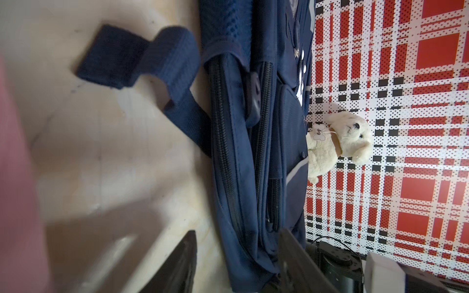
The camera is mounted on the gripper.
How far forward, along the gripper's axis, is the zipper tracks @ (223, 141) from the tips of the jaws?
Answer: About 0.04 meters.
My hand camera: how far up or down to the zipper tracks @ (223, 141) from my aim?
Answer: Up by 0.04 meters.
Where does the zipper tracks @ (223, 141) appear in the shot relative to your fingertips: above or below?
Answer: Above.
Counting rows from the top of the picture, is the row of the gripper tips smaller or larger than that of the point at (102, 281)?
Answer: Smaller.
